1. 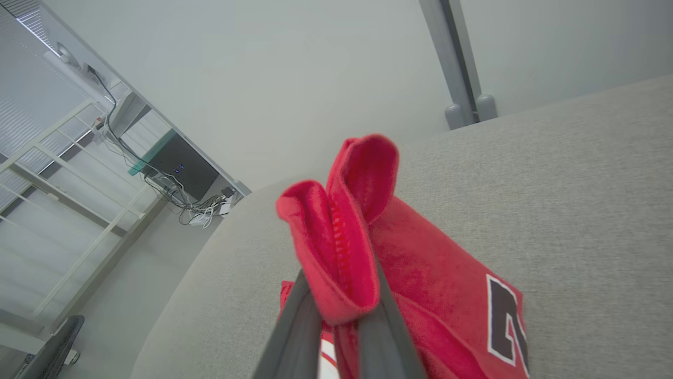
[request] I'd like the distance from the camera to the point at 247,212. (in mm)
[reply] 598 mm.
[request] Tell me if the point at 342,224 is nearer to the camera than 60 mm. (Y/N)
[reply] N.
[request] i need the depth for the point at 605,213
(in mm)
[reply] 193 mm.
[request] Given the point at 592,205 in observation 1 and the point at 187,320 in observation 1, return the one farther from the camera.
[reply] The point at 187,320 in observation 1.
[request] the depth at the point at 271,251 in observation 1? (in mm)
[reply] 414 mm.
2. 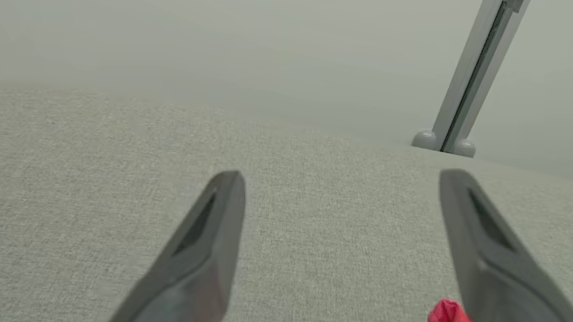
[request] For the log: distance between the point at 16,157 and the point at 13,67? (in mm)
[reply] 547 mm.
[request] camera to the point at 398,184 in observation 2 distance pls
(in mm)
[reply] 416 mm.
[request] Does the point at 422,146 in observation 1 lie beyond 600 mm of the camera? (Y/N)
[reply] N.
